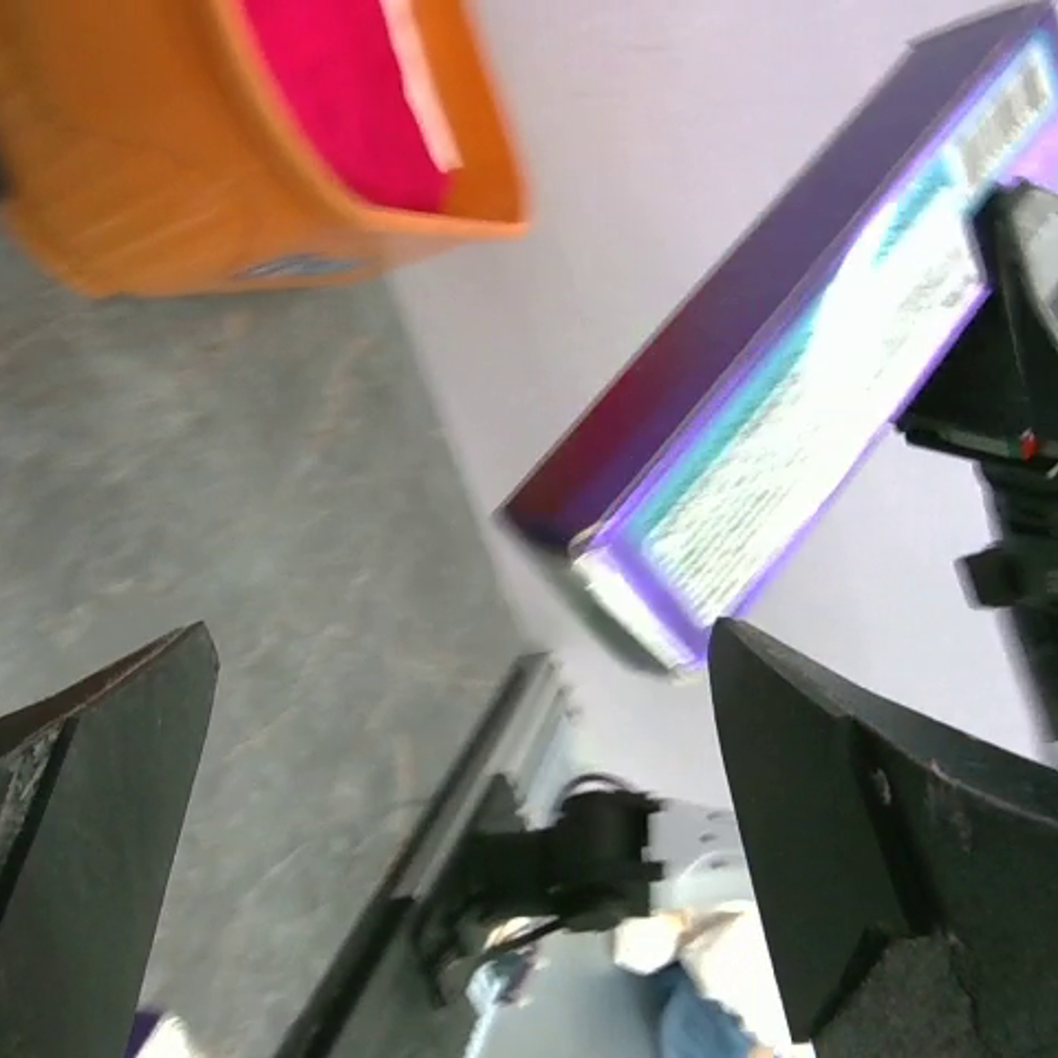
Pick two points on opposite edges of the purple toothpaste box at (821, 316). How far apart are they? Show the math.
Physical span ≈ 5.6 cm
Endpoints: (737, 246), (913, 393)
Span in the image = √((913 - 737)² + (393 - 246)²) = 229 px
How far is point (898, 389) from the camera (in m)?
0.207
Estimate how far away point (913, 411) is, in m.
0.290
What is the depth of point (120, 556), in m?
0.438
